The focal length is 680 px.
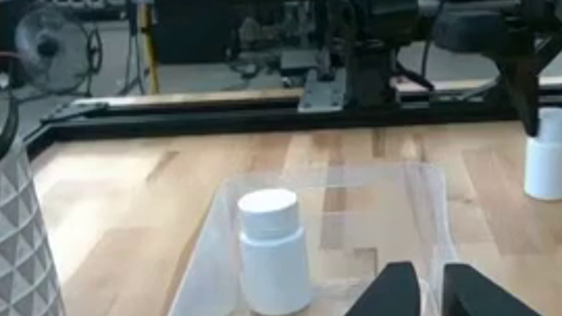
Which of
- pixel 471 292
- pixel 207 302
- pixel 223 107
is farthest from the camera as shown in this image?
pixel 223 107

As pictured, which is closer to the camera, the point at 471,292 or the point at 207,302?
the point at 471,292

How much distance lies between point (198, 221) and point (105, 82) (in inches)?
146.80

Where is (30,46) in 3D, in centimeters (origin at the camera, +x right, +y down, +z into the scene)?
(-137.9, -62.0, 398.0)

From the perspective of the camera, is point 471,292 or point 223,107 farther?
point 223,107

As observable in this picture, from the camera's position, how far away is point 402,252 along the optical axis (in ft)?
1.58

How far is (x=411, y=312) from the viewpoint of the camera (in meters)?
0.09

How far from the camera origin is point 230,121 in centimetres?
77.0

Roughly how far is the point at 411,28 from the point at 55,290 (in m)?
0.44

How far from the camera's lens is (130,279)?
507mm

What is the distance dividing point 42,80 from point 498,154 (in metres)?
3.77

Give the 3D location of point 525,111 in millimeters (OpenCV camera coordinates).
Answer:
(197, -38, 523)

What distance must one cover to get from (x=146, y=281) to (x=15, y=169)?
15.8 centimetres

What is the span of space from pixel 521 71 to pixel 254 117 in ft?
1.09

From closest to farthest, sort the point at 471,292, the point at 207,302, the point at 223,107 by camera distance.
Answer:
the point at 471,292, the point at 207,302, the point at 223,107

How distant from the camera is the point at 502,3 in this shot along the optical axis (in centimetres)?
53.0

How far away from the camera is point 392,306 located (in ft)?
0.29

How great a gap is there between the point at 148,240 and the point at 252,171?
0.14 metres

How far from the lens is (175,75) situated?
1.21 metres

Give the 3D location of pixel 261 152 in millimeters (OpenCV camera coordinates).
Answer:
(-18, -5, 706)

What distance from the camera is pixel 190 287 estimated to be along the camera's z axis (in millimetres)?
390

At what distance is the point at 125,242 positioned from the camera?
0.56 meters
